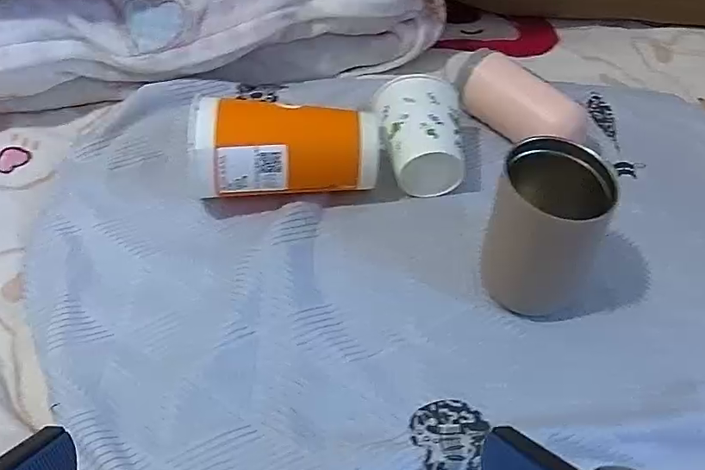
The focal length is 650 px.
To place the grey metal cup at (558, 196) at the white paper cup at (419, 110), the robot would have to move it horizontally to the left in the image.
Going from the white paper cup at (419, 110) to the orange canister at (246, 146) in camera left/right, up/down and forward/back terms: 13.0 cm left, 3.5 cm down and 2.4 cm back.
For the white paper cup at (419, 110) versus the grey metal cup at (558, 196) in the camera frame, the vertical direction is up.
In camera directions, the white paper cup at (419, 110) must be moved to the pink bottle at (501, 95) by 8.0 cm right, 2.6 cm up and 3.0 cm forward.
